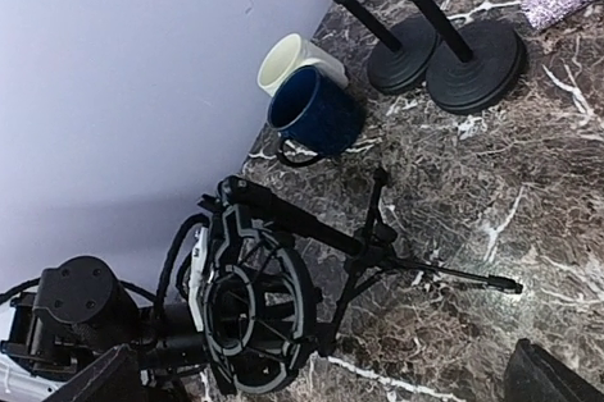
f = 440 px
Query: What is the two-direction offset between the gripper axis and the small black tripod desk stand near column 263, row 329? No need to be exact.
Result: 1 inch to the left; 4 inches down
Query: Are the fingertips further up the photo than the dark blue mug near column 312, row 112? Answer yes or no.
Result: no
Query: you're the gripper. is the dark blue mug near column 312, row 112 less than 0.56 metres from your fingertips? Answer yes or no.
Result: yes
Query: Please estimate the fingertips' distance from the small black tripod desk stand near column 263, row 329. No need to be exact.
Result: 6 inches
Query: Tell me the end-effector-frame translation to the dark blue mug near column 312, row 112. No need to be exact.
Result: 1 inch left, 3 inches down and 16 inches forward
